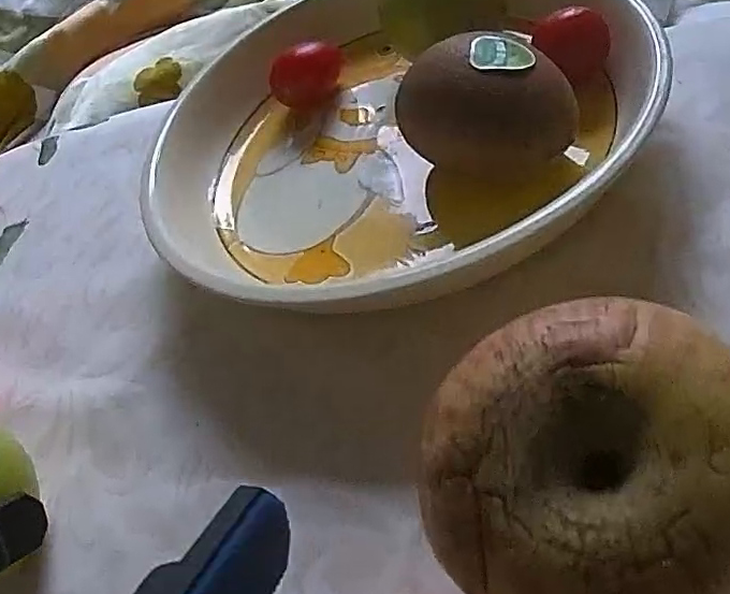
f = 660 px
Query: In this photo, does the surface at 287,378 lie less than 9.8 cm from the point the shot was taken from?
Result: Nope
